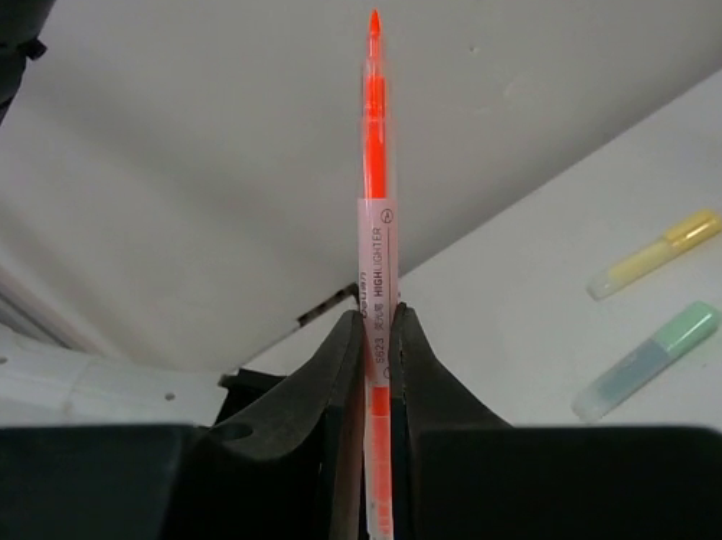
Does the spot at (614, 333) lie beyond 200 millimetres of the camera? Yes
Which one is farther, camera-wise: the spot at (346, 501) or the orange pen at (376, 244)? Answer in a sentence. Checking the spot at (346, 501) against the orange pen at (376, 244), the farther from the camera turns out to be the orange pen at (376, 244).
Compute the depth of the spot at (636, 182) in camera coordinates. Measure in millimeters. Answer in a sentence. The camera is separated from the spot at (636, 182) by 551 millimetres.
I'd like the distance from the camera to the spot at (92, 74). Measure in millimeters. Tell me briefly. The spot at (92, 74) is at a depth of 589 millimetres.
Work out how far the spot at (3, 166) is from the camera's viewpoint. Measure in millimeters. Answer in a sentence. In this image, the depth of the spot at (3, 166) is roughly 627 millimetres.
